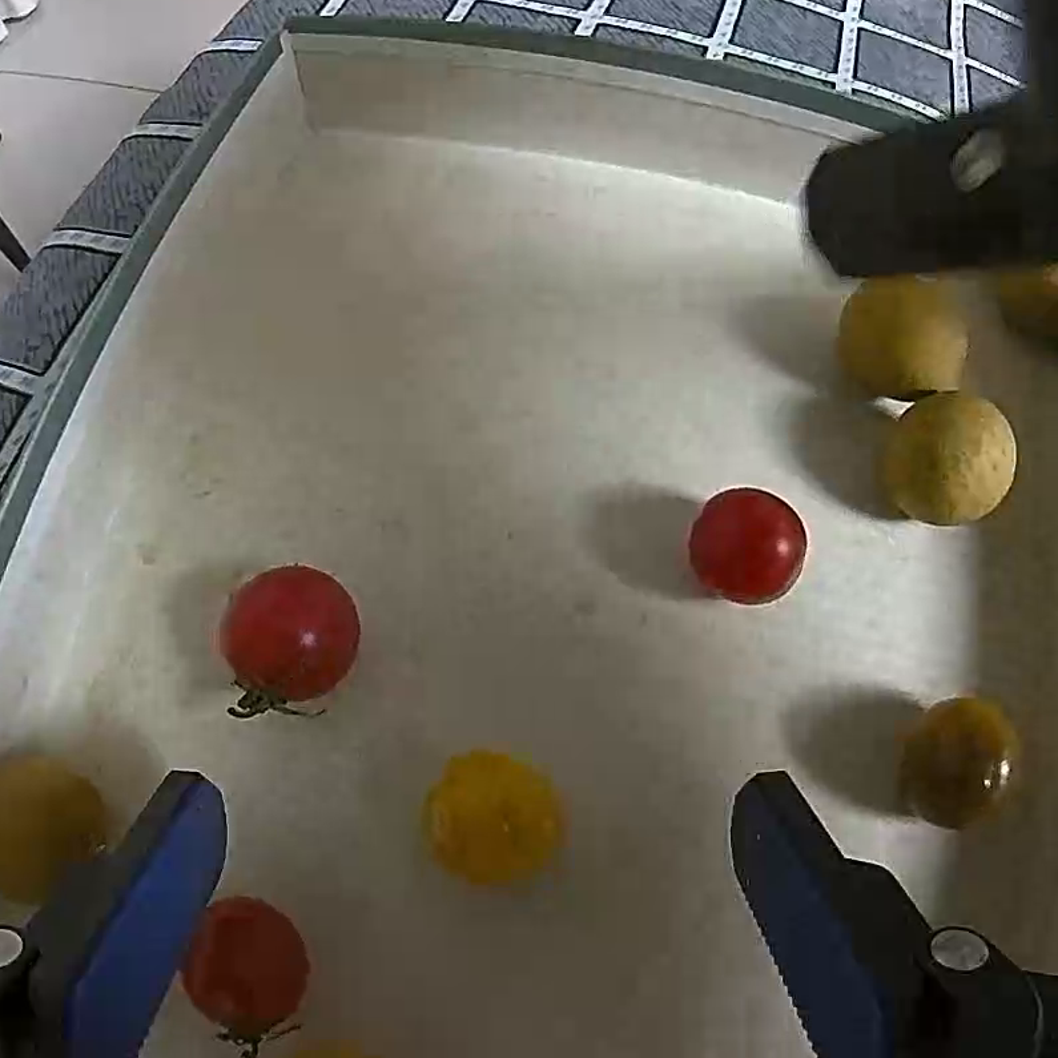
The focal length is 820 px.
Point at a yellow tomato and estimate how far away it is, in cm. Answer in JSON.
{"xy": [493, 817], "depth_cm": 11.9}
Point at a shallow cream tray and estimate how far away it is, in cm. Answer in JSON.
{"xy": [469, 294], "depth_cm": 17.1}
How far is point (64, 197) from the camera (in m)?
0.935
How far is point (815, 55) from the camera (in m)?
0.202
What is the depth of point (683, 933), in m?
0.126
